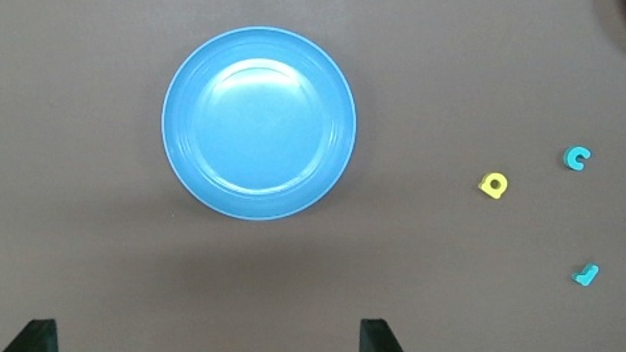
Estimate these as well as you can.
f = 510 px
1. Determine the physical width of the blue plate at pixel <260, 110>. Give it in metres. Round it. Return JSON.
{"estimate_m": 0.20}
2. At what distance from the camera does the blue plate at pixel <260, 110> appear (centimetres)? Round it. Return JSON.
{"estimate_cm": 54}
